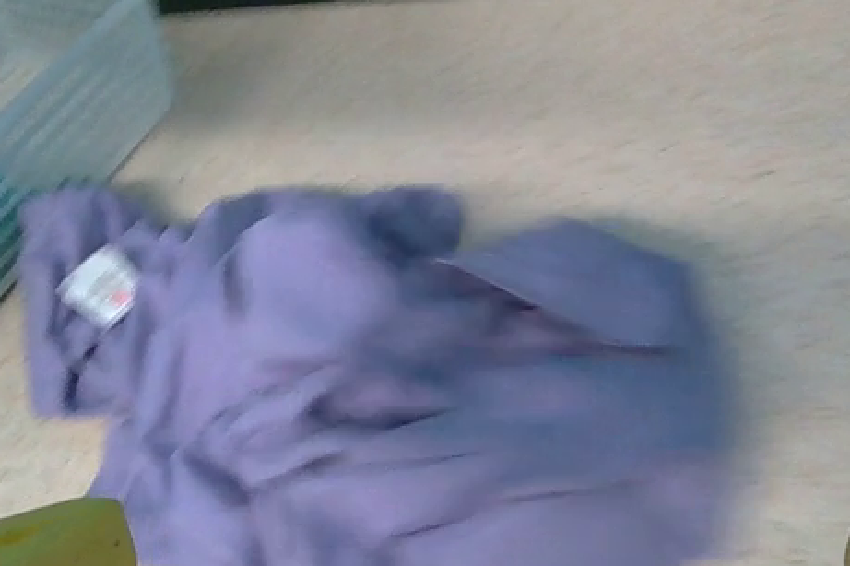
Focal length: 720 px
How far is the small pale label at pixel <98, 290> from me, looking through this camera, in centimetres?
It's 38.2 centimetres away.

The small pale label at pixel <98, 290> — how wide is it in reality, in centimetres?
The small pale label at pixel <98, 290>: about 3.6 centimetres.

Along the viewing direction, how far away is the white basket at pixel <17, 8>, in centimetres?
That's 57.3 centimetres.

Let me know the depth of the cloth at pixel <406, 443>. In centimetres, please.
Estimated at 28.1 centimetres.

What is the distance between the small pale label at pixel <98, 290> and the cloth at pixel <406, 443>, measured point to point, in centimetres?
Straight line: 20.8 centimetres.

